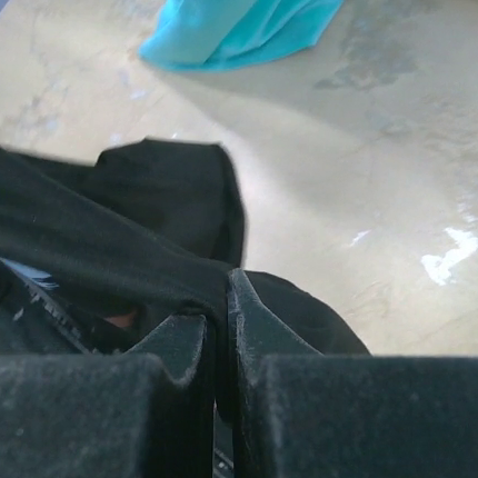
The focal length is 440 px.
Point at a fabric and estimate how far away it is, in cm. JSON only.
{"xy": [235, 12], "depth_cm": 43.2}
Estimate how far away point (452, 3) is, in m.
0.500
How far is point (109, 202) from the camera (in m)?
0.515
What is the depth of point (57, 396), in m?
0.032
